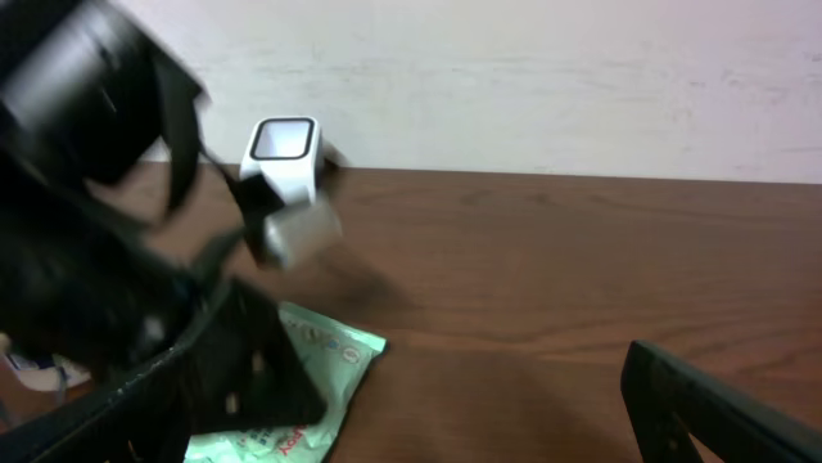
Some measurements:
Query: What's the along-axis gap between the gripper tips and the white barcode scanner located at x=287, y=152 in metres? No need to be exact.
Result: 0.42
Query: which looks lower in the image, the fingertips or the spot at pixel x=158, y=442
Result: the spot at pixel x=158, y=442
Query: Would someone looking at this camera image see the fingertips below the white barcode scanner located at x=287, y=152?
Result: yes
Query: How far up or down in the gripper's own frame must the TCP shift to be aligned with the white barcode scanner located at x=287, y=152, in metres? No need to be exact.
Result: down by 0.05
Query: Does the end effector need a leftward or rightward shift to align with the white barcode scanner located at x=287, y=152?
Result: left
